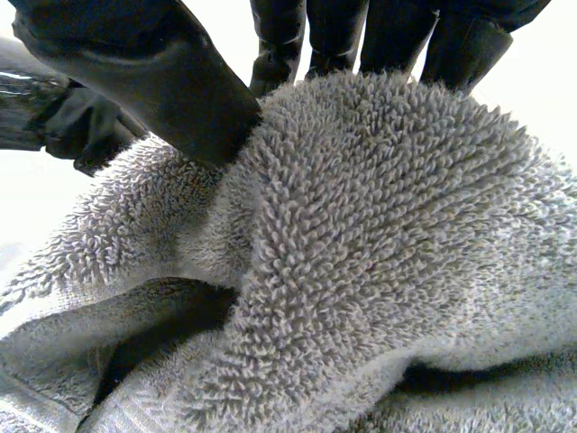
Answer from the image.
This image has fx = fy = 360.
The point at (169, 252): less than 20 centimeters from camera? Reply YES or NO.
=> YES
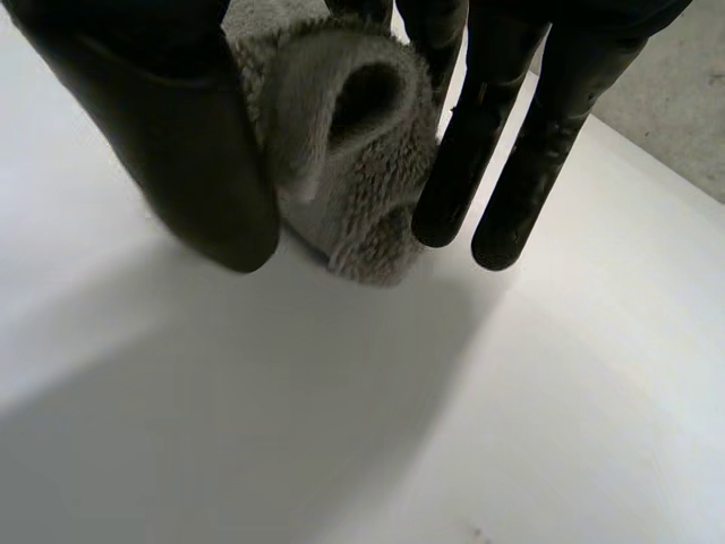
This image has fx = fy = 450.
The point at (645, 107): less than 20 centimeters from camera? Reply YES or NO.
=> NO
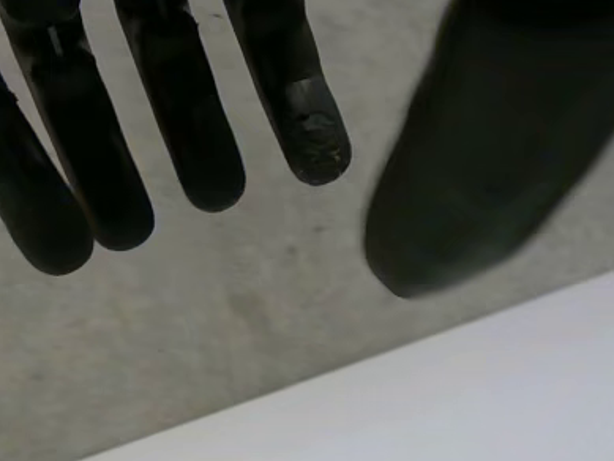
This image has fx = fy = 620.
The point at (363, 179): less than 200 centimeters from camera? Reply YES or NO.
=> YES
